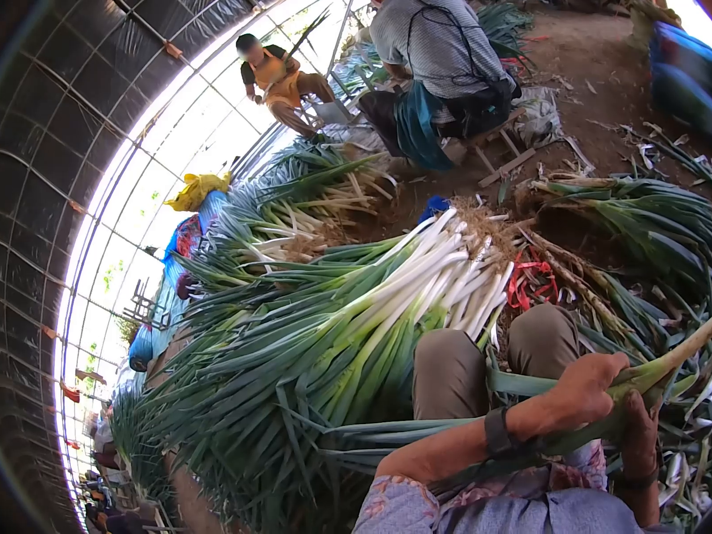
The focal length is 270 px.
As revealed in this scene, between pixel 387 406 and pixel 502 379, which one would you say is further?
pixel 387 406

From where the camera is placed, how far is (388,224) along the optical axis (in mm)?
1226

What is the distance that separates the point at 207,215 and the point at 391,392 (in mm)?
2184

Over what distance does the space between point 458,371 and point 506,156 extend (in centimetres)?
99.4

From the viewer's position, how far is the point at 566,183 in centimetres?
67.9

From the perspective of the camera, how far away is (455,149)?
1.198 metres

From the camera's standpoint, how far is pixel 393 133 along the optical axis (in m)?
1.027

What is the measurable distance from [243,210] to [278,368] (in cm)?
111.6

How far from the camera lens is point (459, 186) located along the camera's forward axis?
109.7cm

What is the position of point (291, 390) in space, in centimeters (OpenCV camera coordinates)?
(-17.5, 32.6, 66.0)

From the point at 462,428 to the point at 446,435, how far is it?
0.91 inches

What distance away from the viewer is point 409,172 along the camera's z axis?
1.300m

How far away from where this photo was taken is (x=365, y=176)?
135.6 cm

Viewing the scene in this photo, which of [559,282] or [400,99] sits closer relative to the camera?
[559,282]

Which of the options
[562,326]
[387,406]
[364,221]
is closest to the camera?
[562,326]

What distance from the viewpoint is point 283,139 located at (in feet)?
8.168

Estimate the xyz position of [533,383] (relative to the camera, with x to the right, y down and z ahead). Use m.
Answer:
(0.237, 0.157, 0.287)

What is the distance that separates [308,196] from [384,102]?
0.659 meters

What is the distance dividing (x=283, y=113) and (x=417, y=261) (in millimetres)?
1629

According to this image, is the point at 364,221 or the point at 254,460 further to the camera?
the point at 364,221

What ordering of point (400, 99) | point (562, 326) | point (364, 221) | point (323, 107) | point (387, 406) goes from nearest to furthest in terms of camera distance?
point (562, 326) → point (387, 406) → point (400, 99) → point (364, 221) → point (323, 107)

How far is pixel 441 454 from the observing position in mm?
249

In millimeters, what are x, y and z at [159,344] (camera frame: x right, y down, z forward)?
(-2326, 892, 2505)
